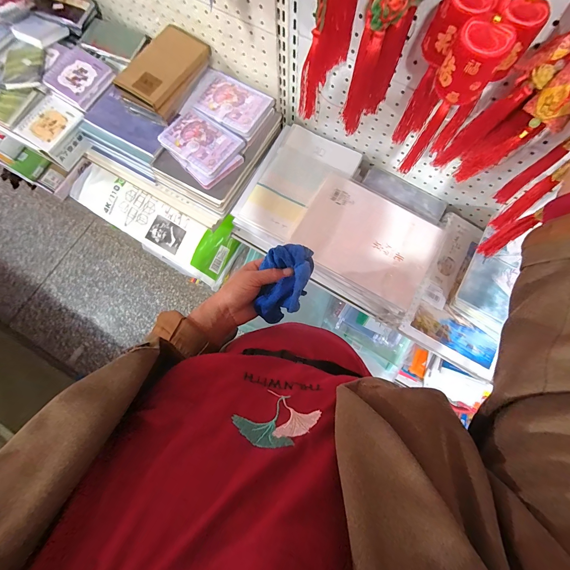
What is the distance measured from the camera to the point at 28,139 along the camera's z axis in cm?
64.0

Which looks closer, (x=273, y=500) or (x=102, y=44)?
(x=273, y=500)

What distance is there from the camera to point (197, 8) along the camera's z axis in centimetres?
56.8

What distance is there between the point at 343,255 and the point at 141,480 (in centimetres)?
44.9

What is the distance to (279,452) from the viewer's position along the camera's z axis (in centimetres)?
21.7

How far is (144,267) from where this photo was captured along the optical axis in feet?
4.89

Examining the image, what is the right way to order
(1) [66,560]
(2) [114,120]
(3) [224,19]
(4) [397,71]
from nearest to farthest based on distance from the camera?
(1) [66,560] < (4) [397,71] < (3) [224,19] < (2) [114,120]

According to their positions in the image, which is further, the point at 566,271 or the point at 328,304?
the point at 328,304

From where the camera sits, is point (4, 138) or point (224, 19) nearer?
point (224, 19)

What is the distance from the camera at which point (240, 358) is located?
12.45 inches

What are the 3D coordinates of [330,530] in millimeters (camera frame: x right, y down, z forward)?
(26, 142, 169)

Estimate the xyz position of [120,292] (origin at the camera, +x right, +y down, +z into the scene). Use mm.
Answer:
(-809, 39, 1455)

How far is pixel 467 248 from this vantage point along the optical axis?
615 millimetres

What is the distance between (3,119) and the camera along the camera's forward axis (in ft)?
2.16

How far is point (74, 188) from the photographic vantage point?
95.2cm

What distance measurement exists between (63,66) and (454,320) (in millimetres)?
1025

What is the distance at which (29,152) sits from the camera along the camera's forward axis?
2.818 feet

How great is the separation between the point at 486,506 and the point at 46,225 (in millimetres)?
1970

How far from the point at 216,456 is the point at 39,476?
0.340 feet

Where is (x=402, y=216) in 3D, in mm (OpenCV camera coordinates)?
(228, -133, 560)

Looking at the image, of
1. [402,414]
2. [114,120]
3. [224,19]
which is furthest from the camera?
[114,120]
